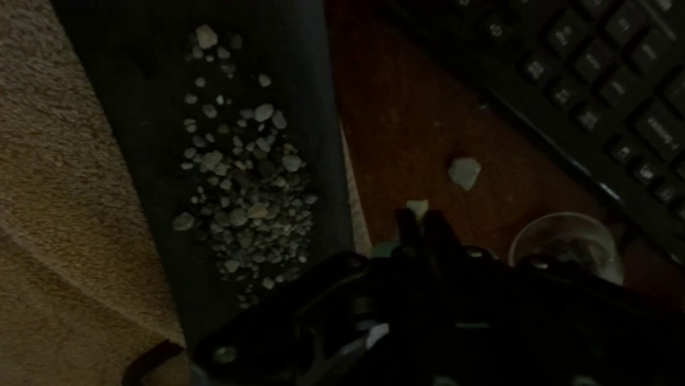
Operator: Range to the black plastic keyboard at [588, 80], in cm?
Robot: 17.6
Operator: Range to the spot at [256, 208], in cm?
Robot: 19.2
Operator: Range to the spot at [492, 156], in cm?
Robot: 21.2
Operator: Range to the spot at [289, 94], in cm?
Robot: 17.5
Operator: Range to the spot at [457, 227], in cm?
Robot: 22.9
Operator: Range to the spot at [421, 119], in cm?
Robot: 20.2
